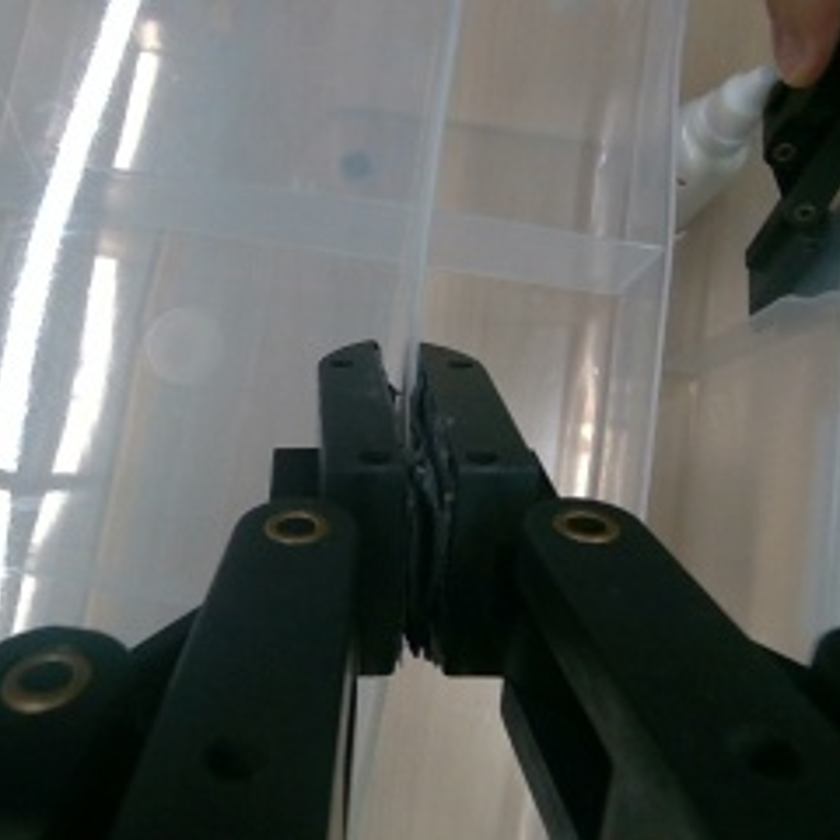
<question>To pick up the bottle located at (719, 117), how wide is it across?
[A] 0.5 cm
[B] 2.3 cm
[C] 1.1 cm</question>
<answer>[B] 2.3 cm</answer>
